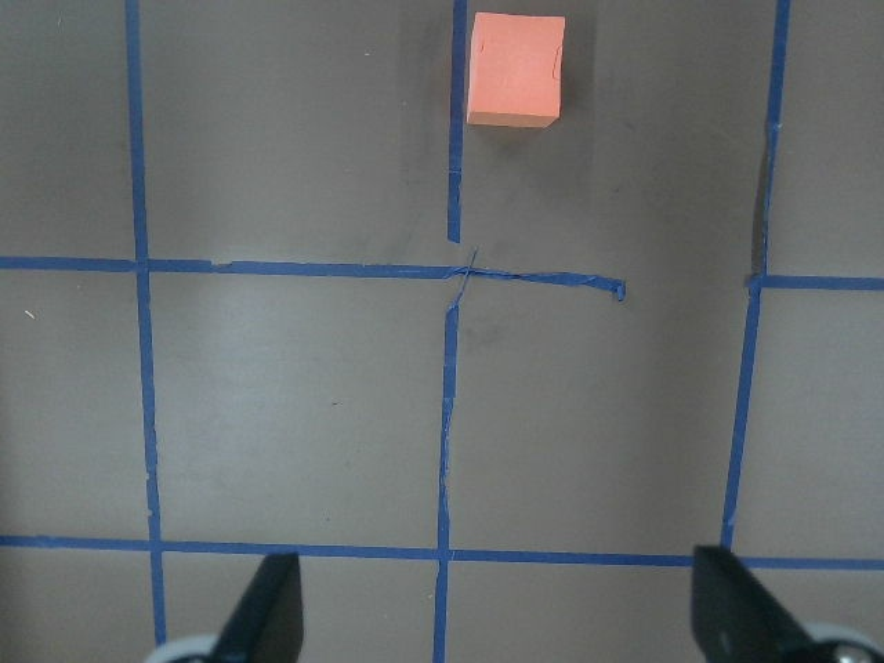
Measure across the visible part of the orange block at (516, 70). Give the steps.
Real size ≈ 6.0 cm
Opposite edges: (469, 67), (560, 73)
Apparent size = √((560 - 469)² + (73 - 67)²) = 91 px
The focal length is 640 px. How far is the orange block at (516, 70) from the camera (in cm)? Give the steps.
Depth = focal length · real size / apparent size = 640 · 6.0 / 91 = 42.2 cm
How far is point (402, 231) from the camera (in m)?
0.49
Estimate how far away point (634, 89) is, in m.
0.47
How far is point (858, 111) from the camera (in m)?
0.47
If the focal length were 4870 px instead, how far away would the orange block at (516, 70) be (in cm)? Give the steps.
Depth = focal length · real size / apparent size = 4870 · 6.0 / 91 = 321.1 cm
